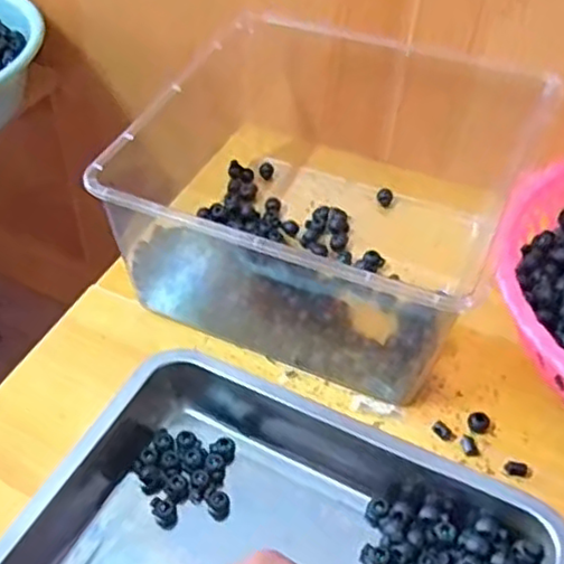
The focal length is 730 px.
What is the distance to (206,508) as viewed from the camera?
0.504 m

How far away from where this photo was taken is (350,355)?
578 mm

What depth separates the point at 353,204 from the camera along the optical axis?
739 mm

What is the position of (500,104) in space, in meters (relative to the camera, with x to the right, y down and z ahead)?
(0.197, -0.161, 0.716)

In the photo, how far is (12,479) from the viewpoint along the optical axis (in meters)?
0.542

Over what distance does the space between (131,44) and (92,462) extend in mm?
498

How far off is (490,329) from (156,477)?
0.305 m

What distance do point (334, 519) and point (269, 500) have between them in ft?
0.152

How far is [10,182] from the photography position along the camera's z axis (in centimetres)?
114.7

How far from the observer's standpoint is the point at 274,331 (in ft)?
1.894

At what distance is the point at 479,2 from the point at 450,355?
0.302 m

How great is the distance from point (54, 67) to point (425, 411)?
60.4 centimetres

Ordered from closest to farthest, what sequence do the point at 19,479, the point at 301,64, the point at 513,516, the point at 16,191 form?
the point at 513,516, the point at 19,479, the point at 301,64, the point at 16,191

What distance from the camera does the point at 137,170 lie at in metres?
0.818

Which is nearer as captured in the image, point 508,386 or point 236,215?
point 508,386

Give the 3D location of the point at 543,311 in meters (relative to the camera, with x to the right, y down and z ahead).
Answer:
(0.188, 0.023, 0.561)

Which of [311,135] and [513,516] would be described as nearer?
[513,516]

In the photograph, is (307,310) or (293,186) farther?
(293,186)

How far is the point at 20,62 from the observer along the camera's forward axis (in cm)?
75.3

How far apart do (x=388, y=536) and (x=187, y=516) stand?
5.41 inches

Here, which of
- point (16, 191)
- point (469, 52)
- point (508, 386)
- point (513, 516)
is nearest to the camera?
point (513, 516)

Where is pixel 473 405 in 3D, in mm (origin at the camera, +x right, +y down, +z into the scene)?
(145, 97, 579)

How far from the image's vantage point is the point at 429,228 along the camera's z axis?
715mm
